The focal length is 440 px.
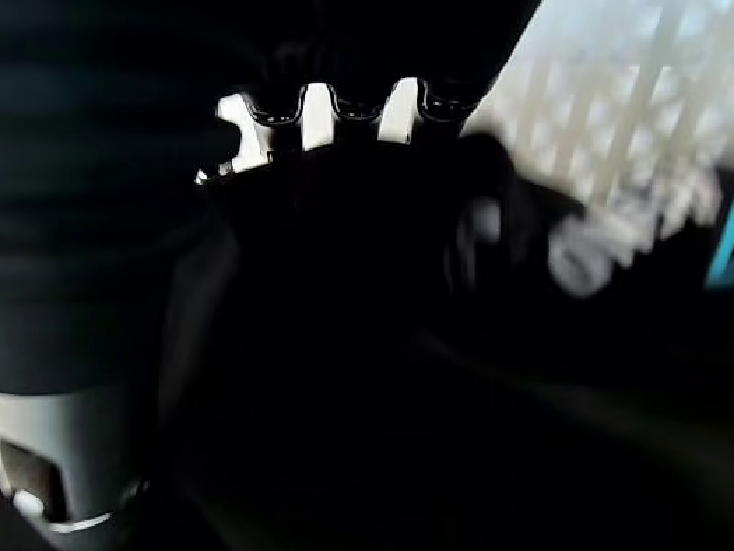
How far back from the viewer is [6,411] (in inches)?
2.21

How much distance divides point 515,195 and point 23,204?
124 millimetres

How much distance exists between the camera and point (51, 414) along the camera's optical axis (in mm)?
56

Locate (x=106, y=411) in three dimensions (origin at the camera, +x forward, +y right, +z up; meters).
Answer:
(0.060, -0.039, -0.020)

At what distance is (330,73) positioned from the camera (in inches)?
3.13

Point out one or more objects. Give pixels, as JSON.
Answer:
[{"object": "black garment", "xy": [449, 452]}, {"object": "laundry basket", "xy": [646, 99]}]

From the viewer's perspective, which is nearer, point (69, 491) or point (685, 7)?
point (69, 491)

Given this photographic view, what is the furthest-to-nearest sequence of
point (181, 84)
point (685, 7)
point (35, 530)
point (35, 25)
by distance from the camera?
1. point (685, 7)
2. point (35, 530)
3. point (181, 84)
4. point (35, 25)

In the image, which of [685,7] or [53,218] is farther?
[685,7]

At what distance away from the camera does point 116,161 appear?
2.31 inches

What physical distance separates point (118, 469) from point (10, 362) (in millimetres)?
23

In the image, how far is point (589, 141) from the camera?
0.223 metres

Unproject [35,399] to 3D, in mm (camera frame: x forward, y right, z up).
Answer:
(55, -46, -17)

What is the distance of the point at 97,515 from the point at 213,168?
0.066m

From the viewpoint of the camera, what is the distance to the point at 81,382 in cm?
5.9

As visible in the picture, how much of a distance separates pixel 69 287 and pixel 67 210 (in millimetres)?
12

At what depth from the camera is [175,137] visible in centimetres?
6.5

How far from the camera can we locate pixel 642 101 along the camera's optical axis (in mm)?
208
